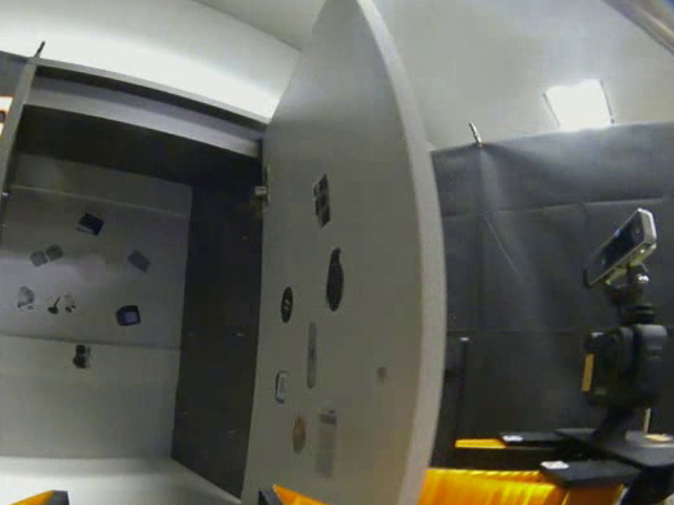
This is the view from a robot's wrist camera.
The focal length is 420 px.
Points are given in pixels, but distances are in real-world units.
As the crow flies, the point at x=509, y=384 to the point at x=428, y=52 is 54.5 in.
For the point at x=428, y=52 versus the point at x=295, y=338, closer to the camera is the point at x=295, y=338.
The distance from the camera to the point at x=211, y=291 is 26.6 in.
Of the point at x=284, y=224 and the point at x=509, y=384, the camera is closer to the point at x=284, y=224.
